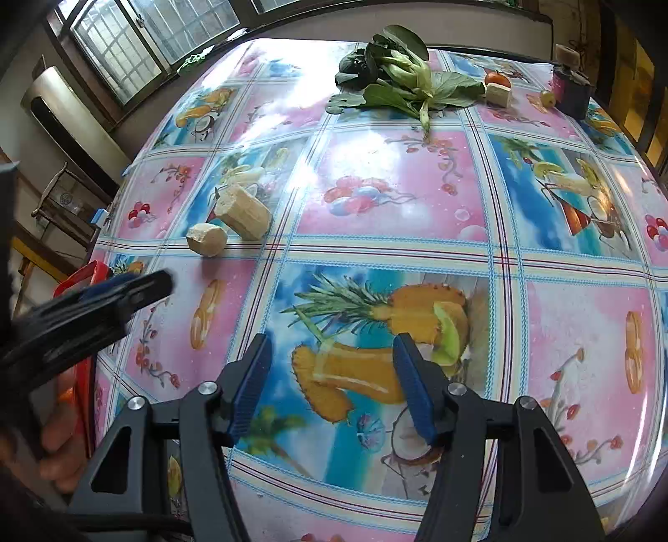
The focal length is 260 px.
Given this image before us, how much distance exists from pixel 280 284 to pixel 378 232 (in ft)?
0.229

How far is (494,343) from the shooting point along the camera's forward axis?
10.8 cm

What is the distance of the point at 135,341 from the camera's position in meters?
0.181

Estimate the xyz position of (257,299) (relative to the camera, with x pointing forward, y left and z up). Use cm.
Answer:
(16.0, 4.7, -1.6)

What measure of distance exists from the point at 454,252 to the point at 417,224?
3.0 centimetres

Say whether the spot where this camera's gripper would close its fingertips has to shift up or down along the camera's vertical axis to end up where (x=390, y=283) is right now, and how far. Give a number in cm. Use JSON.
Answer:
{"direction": "up", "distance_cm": 3.2}

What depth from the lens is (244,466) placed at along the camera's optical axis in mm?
112

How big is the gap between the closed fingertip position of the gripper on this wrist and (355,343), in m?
0.012

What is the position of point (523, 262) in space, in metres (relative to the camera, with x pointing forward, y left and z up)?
(0.120, -0.113, 0.008)

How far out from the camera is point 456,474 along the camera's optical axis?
0.136 feet

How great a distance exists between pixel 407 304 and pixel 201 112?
38.5cm

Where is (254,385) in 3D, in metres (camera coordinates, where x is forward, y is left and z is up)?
(0.089, 0.029, -0.042)

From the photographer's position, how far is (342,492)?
95 millimetres

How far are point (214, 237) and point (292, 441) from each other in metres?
0.149

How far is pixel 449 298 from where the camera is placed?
0.126 metres

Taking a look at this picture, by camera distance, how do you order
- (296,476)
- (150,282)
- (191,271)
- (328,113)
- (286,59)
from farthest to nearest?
1. (286,59)
2. (328,113)
3. (191,271)
4. (150,282)
5. (296,476)

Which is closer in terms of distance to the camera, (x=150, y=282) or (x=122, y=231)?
(x=150, y=282)

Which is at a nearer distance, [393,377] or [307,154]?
[393,377]

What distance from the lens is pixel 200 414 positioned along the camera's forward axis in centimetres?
6.2

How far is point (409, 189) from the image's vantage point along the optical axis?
16.6 cm

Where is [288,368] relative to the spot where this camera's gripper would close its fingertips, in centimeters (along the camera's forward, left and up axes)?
(0.5, 2.5, -1.5)

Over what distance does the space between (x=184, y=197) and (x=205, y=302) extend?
0.165 metres

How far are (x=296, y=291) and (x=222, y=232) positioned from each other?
8.1 cm

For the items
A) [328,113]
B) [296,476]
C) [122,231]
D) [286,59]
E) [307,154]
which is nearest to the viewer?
[296,476]

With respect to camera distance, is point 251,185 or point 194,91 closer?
point 251,185

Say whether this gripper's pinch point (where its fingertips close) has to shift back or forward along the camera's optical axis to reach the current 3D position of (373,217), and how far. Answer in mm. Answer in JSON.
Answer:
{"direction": "forward", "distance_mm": 34}

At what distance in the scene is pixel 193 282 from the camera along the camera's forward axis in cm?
18.7
